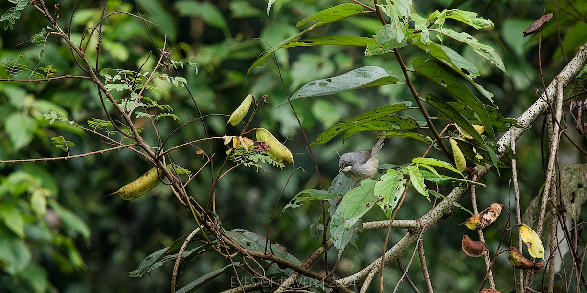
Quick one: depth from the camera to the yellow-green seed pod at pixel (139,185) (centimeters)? 122.0 centimeters.
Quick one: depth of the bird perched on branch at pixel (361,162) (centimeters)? 148.5 centimeters.
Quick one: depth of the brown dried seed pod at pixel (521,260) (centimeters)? 121.9 centimeters.
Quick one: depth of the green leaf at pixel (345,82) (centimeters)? 124.4 centimeters.
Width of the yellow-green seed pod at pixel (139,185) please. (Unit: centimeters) 2.6 centimeters.
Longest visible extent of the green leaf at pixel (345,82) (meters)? 0.191 meters.
